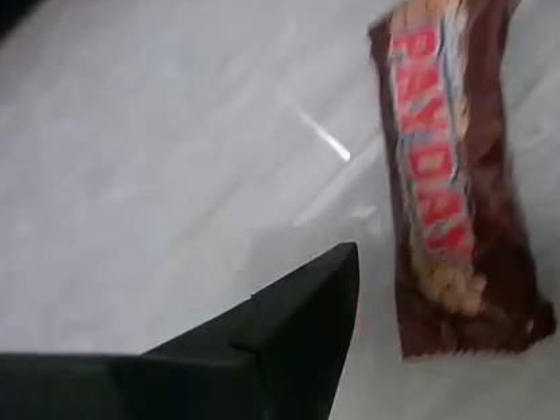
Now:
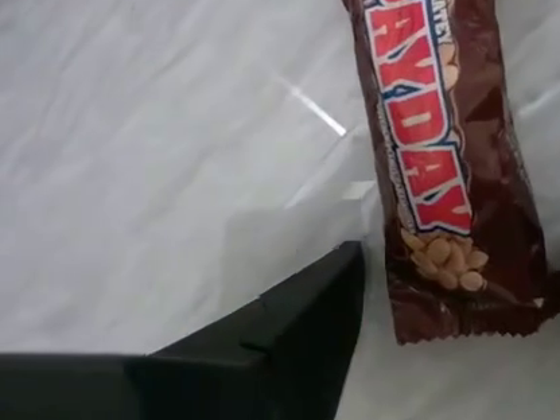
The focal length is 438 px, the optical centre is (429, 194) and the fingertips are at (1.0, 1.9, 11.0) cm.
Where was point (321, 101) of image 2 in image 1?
[343, 139]
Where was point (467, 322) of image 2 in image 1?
[465, 340]
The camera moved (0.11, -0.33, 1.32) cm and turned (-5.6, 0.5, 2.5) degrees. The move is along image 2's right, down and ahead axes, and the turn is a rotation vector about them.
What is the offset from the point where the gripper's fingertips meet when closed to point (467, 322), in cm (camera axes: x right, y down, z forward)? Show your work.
Match in image 1: (465, 340)
Lens distortion: small
With the camera's turn undone = (465, 340) rotated by (5.6, -0.5, -2.5) degrees = (465, 292)
Disparity in y = 292 - 322 = -30 px
Pixels from centre = 292 - 194 = 98 px
Depth = (focal length * move down - pixels from centre * move ahead) / disparity = (438 * (-0.33) - 98 * 1.32) / (-30) = (-144.54 - 129.36) / (-30) = -273.9 / (-30) = 9.1 cm
Right of the camera = (x - centre x) * depth / focal length = (467 - 429) * 9.1 / 438 = 0.8 cm
Down from the camera = (y - centre y) * depth / focal length = (322 - 194) * 9.1 / 438 = 2.7 cm
Offset = (right, down, depth) - fingertips = (0.8, 2.7, 9.1) - (1.0, 1.9, 11.0) = (-0.2, 0.8, -1.9) cm
If I closed now, would that point be between the fingertips? yes
